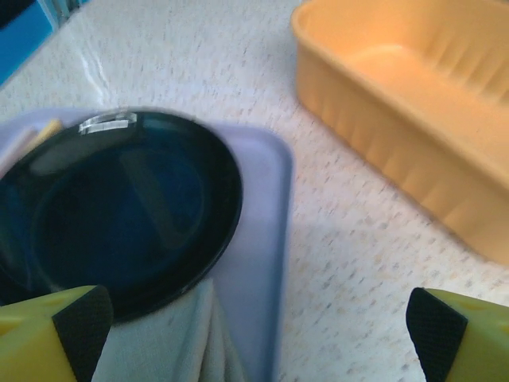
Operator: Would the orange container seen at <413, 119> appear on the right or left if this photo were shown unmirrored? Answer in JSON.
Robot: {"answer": "right"}
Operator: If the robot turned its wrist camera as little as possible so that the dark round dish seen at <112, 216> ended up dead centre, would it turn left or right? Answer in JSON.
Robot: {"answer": "left"}
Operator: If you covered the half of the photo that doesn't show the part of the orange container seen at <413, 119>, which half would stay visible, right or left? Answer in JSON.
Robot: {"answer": "right"}
